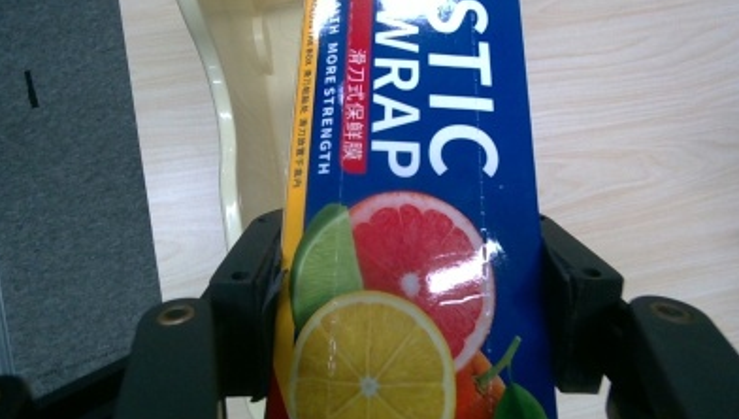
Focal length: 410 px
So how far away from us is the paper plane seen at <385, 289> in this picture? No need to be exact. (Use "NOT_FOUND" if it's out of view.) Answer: NOT_FOUND
The box seen at <411, 219> — depth? No need to be exact. (Use "NOT_FOUND" if it's out of view.) Answer: 9 centimetres.
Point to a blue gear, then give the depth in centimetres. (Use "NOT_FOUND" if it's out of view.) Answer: NOT_FOUND
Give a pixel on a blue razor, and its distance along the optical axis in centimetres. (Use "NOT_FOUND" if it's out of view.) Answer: NOT_FOUND
